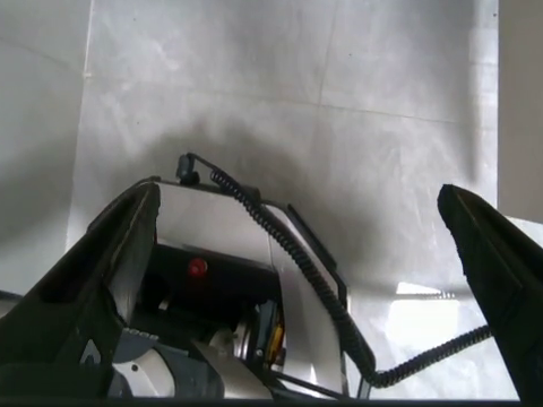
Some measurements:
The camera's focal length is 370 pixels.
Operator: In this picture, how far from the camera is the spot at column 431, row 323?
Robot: 29.9in
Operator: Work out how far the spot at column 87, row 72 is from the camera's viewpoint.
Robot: 34.0in
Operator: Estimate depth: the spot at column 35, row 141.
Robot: 30.7in
